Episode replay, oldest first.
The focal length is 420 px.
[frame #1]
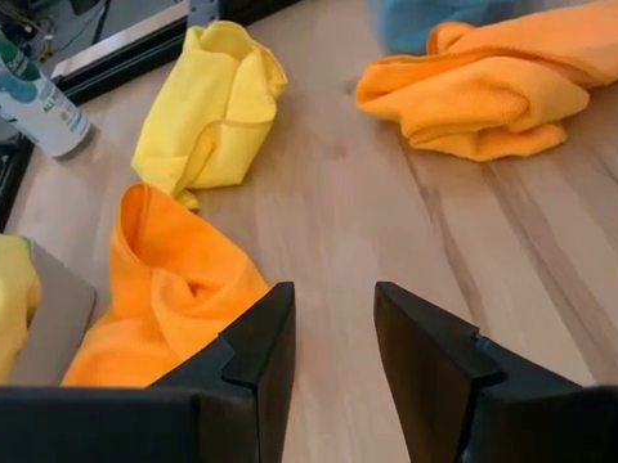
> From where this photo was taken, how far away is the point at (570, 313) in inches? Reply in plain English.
It's roughly 10.0 in from the lens.
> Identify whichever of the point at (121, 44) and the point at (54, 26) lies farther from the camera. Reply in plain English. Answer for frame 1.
I think the point at (54, 26).
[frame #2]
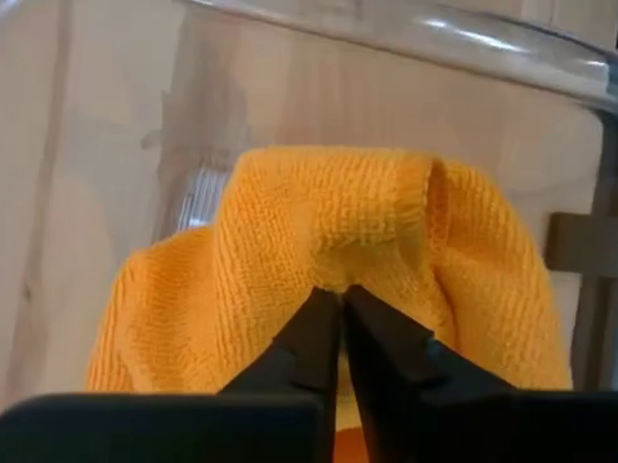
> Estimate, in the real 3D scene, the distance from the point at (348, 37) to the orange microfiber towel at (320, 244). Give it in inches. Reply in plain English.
It comes to 5.1 in.
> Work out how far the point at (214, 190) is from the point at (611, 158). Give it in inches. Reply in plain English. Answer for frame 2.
Close to 7.3 in.
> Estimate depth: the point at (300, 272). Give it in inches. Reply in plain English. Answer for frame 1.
That's 13.2 in.
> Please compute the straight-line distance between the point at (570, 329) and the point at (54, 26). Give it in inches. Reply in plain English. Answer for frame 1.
roughly 173.7 in
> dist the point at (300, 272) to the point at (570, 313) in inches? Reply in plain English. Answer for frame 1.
7.3 in or so.
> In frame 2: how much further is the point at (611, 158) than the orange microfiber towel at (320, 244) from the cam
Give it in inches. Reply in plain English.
Around 4.0 in deeper.
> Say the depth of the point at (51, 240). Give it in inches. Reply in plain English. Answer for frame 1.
Depth: 18.7 in.
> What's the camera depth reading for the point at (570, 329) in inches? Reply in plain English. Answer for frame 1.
I'd estimate 9.8 in.
